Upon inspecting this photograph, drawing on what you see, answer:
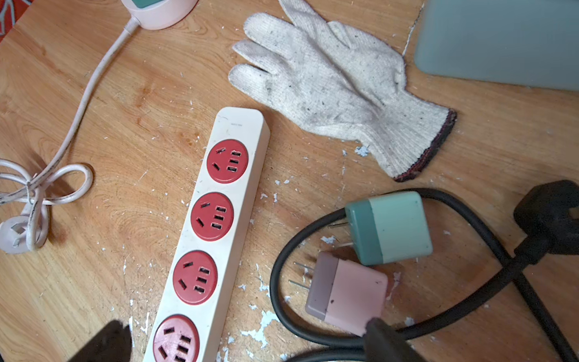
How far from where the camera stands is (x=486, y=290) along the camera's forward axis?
0.631 feet

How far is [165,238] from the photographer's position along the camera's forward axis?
9.54 inches

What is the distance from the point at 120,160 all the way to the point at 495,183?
1.102ft

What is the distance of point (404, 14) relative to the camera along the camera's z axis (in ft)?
0.910

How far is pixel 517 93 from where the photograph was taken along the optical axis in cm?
24.3

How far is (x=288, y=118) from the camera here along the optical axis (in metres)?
0.259

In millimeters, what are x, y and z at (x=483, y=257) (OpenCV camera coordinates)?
(130, 49, 213)

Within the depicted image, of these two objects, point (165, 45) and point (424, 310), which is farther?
point (165, 45)

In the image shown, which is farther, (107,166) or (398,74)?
(107,166)

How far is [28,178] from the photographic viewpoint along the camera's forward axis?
0.842 feet

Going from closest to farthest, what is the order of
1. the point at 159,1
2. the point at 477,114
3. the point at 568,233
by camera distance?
the point at 568,233
the point at 477,114
the point at 159,1

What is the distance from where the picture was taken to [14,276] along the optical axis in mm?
249

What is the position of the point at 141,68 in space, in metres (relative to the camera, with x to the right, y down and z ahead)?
(-0.182, -0.128, 0.308)

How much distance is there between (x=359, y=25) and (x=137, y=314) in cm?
32.7

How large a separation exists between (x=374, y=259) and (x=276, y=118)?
14.3cm

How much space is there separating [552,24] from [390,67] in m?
0.092

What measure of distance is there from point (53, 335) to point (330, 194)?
286 millimetres

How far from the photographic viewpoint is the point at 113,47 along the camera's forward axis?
1.021ft

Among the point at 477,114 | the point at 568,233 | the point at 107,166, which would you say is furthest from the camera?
the point at 107,166

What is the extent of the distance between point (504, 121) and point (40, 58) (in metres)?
0.549

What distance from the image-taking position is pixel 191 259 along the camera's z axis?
0.666 feet

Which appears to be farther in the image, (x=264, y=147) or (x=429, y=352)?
(x=264, y=147)

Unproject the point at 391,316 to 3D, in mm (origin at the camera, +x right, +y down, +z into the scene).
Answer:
(69, 88, 208)
